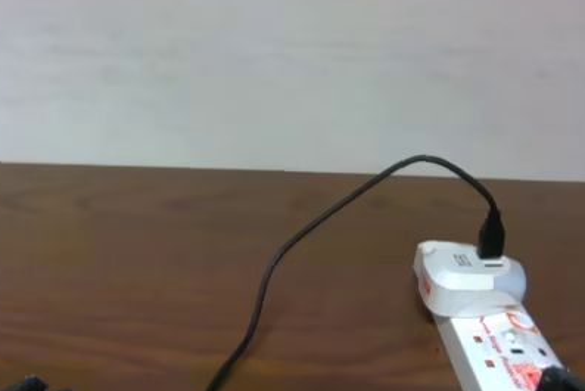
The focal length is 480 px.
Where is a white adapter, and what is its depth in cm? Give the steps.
Location: (472, 289)
Opposite edges: (454, 367), (539, 332)
Apparent size = √((539 − 454)² + (367 − 332)²) = 92 px
Physical size ≈ 6.6 cm
Depth = focal length × physical size ÷ apparent size = 480 × 6.6 ÷ 92 = 34.4 cm
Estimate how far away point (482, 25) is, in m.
0.529
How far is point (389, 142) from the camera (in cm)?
60.3
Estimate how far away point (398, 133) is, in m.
0.597
